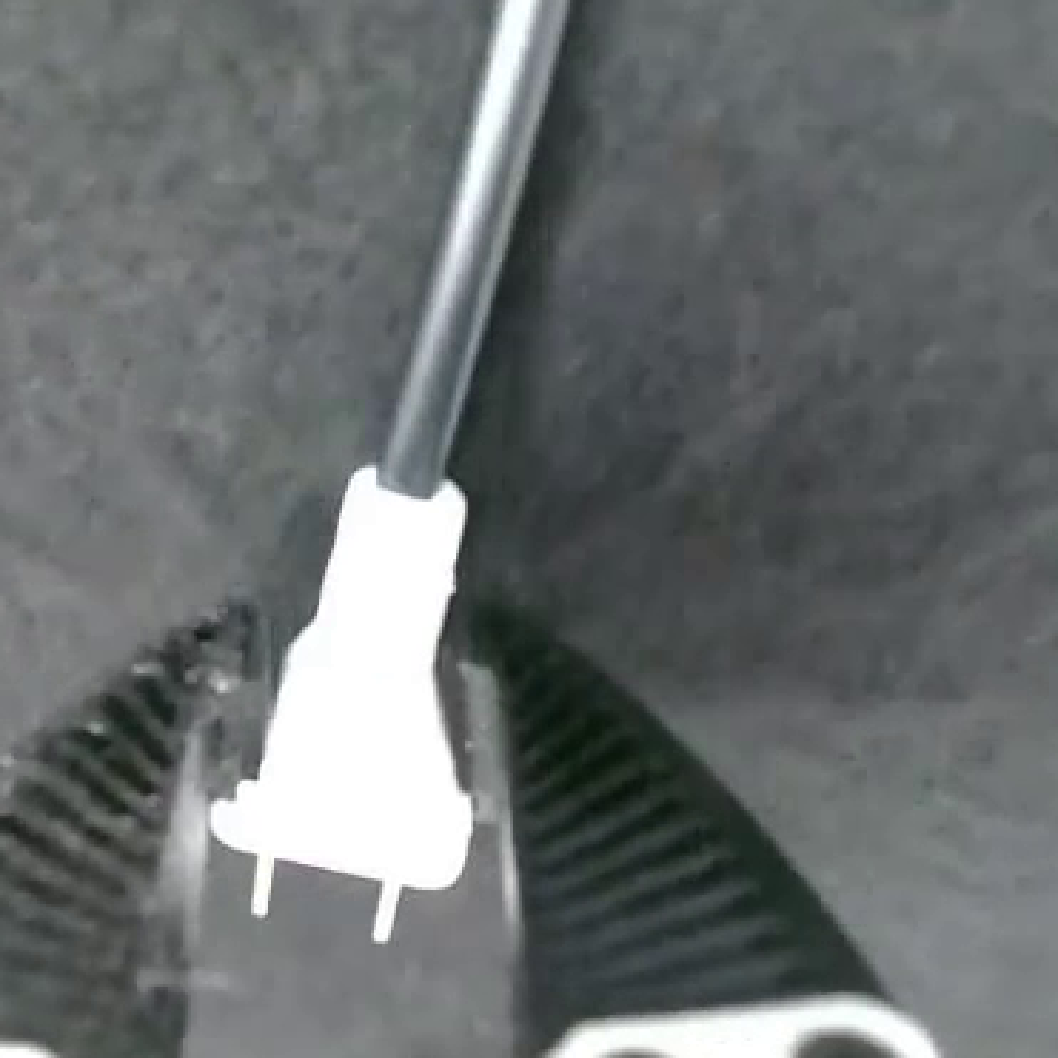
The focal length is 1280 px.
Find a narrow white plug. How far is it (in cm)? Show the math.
Position in the image: (357, 791)
Edge pixels: (332, 870), (404, 498)
Size in the image = sqrt((404 - 332)**2 + (870 - 498)**2) = 379 px
Physical size ~ 3.7 cm
Depth = focal length * physical size / size in the image = 1280 * 3.7 / 379 = 12.5 cm
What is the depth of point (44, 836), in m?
0.098
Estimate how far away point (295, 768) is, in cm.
12.3
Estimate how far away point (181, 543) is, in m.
0.134
